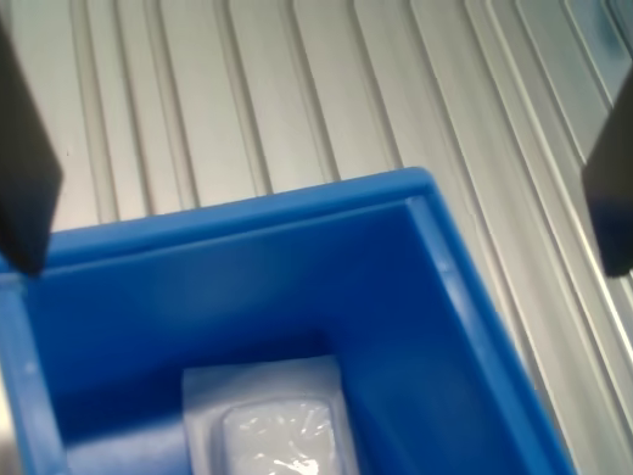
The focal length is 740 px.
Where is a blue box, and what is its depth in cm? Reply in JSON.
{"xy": [353, 270], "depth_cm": 29.0}
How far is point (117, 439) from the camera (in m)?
0.316
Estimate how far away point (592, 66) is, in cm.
50.1
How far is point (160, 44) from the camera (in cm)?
41.4
